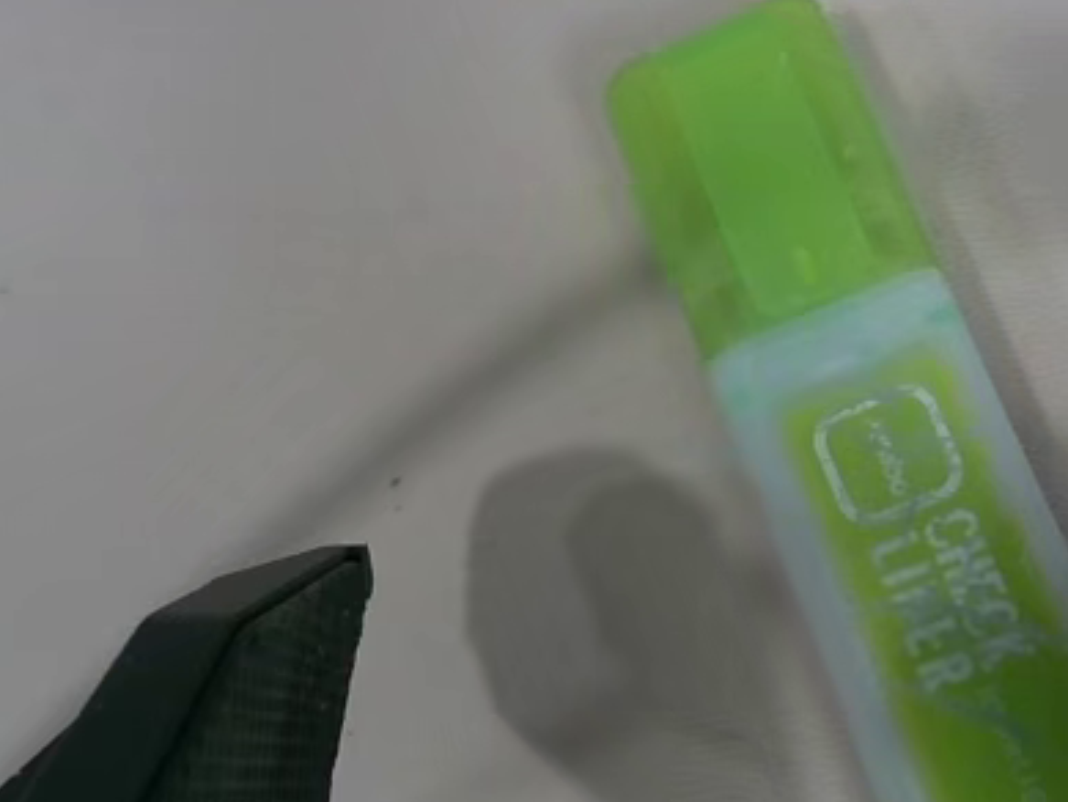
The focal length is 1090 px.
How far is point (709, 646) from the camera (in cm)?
11.2
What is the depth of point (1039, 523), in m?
0.10
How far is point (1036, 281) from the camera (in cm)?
11.1
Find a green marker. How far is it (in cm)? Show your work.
Pixel: (937, 660)
Edge pixels: (815, 632), (1059, 533)
Size in the image = √((1059 − 815)² + (632 − 533)²) = 263 px
Physical size ≈ 2.4 cm
Distance = focal length × physical size / size in the image = 1090 × 2.4 / 263 = 9.9 cm
